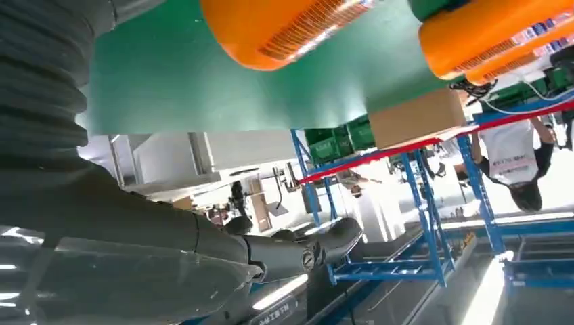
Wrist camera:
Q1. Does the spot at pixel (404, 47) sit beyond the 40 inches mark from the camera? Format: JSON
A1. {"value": false}

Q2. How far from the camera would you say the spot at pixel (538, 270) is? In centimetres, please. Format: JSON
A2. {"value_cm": 211.3}

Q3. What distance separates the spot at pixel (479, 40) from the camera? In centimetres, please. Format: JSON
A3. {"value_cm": 30.7}

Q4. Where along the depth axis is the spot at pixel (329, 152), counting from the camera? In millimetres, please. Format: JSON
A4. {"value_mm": 2980}

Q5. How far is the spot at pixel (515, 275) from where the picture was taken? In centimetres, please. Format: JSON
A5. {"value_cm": 214.3}

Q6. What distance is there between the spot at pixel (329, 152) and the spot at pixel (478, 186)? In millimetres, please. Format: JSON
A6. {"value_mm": 1318}

